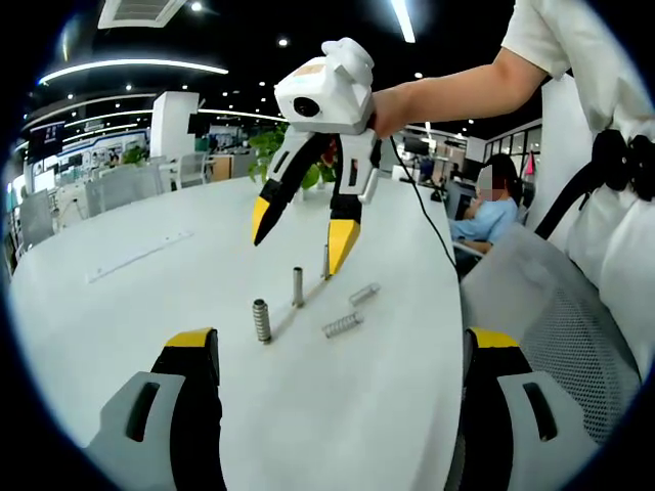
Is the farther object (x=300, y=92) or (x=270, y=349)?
(x=270, y=349)

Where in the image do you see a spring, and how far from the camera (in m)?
(263, 320), 0.200 m

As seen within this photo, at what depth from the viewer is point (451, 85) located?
184 mm

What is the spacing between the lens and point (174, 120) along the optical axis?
369.3cm

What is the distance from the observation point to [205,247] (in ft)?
1.295

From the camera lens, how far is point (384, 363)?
8.14 inches

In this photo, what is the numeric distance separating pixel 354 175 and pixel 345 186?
0.49 inches

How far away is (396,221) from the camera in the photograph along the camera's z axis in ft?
2.252

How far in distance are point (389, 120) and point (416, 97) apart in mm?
54

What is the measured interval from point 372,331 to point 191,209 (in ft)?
2.192

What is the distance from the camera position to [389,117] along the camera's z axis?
0.197m

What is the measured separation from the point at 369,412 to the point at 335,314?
14.2 centimetres

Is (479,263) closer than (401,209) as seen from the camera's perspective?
Yes

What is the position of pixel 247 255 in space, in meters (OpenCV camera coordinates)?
(-0.170, 0.029, 0.389)

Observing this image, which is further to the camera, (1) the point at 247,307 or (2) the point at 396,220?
(2) the point at 396,220

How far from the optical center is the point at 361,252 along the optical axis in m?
0.454

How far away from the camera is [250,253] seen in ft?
1.300

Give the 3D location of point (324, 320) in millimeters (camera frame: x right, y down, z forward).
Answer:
(-15, 103, 265)
